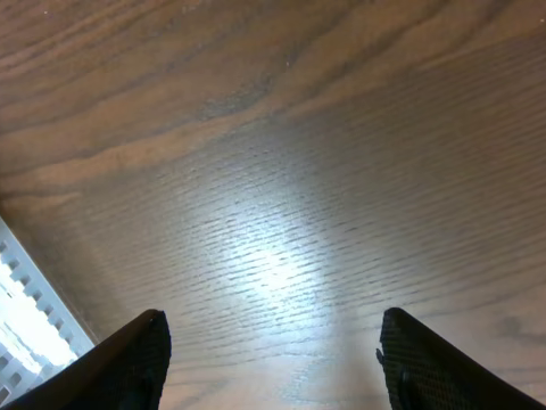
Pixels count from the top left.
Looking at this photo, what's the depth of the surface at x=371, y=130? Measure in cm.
about 20.9 centimeters
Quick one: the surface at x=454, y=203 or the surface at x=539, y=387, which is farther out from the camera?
the surface at x=539, y=387
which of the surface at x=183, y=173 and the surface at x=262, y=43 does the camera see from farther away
the surface at x=183, y=173
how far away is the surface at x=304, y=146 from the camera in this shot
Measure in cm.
about 21.6 centimeters
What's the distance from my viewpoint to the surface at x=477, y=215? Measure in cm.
about 22.5 centimeters
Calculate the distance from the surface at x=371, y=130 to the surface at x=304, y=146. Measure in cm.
about 3.9 centimeters
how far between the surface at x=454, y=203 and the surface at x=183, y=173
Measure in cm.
about 16.6 centimeters
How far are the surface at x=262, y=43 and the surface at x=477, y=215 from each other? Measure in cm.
about 16.2 centimeters
